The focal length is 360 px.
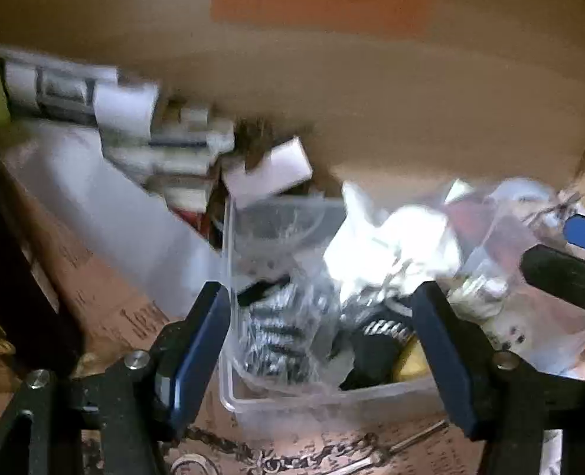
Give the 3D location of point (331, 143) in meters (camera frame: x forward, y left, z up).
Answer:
(0.373, -0.041, 0.099)

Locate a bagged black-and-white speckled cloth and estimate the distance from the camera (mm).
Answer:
(278, 335), 177 mm

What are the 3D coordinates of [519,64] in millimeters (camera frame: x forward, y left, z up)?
(324, -260, 195)

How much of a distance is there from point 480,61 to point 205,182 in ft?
1.026

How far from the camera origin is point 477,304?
9.57 inches

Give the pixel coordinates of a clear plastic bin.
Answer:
(323, 397)

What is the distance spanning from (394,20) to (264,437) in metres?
0.363

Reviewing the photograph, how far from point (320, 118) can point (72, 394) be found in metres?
0.334

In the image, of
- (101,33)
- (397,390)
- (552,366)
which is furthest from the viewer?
(101,33)

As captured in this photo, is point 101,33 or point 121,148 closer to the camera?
point 121,148

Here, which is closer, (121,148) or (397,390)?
(397,390)

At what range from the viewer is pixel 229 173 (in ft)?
0.982

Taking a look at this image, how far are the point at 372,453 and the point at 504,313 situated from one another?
0.469 ft

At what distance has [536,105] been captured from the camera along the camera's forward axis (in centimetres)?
36.0

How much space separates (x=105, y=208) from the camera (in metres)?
0.221

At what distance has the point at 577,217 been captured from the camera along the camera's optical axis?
0.173m

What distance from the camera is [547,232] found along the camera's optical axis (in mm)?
427

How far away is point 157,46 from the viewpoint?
0.288 m

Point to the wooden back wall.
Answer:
(382, 93)

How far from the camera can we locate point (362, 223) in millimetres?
220
